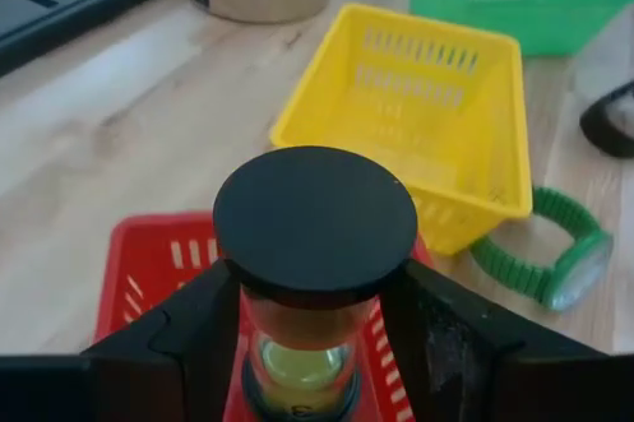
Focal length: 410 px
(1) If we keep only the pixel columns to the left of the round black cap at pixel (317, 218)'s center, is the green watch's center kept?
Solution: no
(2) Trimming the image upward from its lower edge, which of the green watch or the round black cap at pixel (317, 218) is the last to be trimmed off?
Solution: the round black cap
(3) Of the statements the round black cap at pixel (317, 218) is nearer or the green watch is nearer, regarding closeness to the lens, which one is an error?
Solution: the green watch is nearer
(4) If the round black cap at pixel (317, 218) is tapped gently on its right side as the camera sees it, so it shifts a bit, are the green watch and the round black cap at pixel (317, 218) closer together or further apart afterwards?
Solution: further apart
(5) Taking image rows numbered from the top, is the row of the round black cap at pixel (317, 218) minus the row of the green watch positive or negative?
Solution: negative
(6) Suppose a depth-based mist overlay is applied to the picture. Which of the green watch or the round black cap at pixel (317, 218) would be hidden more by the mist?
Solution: the green watch
